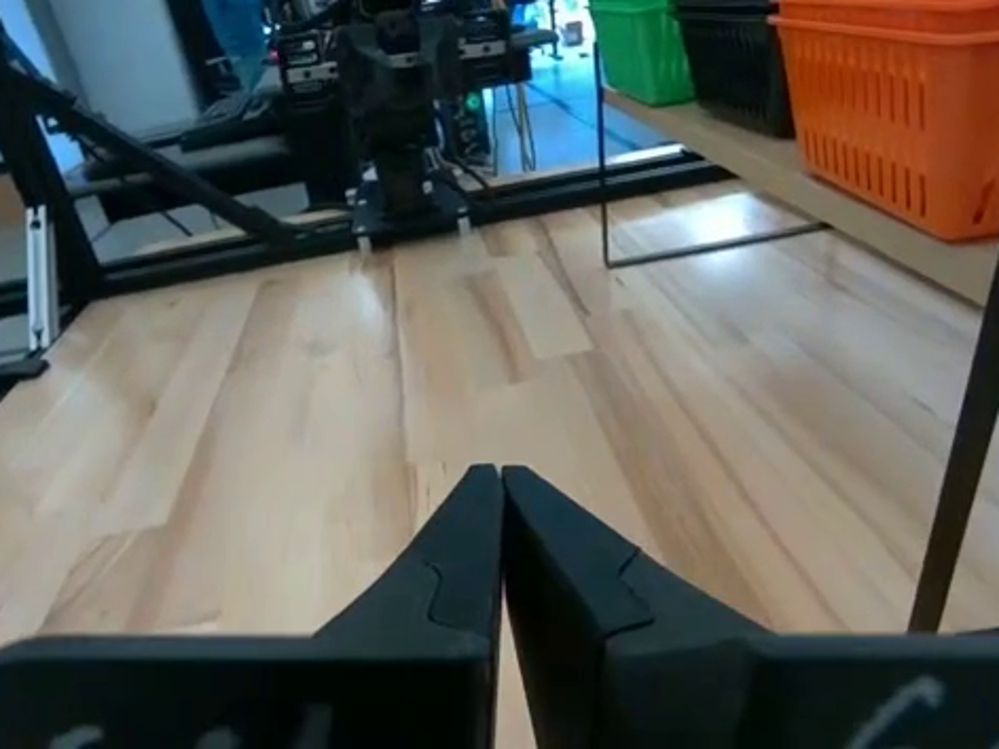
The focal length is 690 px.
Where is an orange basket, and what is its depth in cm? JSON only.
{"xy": [928, 106], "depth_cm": 18.6}
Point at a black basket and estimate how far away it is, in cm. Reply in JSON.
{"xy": [731, 41], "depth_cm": 31.8}
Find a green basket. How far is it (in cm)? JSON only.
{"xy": [646, 68], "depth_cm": 40.7}
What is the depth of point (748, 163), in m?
0.307
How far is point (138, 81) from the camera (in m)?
3.393
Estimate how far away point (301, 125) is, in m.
0.962
